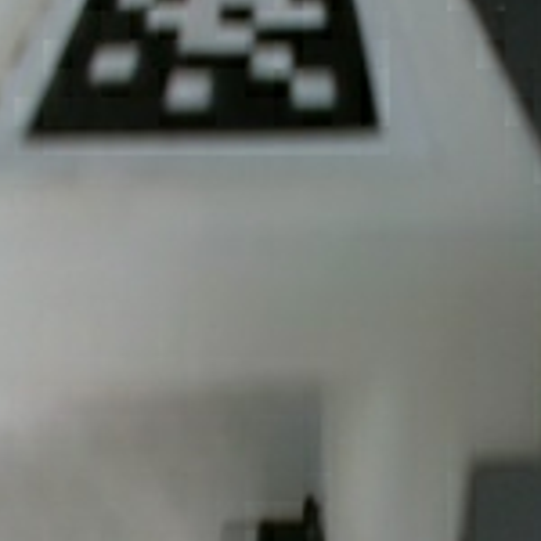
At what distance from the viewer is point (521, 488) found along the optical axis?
0.501 ft

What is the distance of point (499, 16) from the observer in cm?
12.0

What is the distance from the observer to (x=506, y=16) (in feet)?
0.393

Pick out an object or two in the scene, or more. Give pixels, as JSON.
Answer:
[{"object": "tray", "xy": [225, 265]}]

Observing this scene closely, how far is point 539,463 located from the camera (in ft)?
0.493

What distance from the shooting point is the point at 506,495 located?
0.504ft
